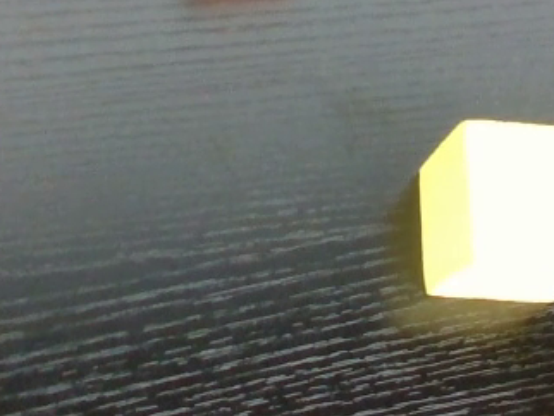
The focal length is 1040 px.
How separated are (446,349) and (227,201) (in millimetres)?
70

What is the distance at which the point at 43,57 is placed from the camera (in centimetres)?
28.4

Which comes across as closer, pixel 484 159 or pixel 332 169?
pixel 484 159

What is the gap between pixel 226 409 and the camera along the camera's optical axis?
25.8cm

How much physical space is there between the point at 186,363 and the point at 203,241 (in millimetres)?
33

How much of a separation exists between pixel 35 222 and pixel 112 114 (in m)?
0.04

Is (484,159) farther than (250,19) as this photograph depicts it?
No

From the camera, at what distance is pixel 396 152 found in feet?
0.96

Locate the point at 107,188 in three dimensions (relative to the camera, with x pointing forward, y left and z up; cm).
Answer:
(27.4, 4.5, 0.5)

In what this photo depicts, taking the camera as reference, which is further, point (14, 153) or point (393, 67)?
point (393, 67)

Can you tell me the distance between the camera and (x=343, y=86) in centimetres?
29.8

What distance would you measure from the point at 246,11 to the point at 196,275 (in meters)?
0.08

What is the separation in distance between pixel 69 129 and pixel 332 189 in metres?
0.07

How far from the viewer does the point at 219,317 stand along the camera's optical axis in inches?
10.50

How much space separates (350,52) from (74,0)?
3.15 inches

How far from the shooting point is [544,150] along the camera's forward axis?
0.850 ft

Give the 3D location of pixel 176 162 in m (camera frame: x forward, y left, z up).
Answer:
(0.280, 0.027, 0.012)

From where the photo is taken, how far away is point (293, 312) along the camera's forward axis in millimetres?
271

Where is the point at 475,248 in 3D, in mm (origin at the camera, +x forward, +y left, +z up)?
(249, -48, -10)

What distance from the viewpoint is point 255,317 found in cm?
26.8

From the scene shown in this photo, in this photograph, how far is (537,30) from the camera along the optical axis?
0.32 m
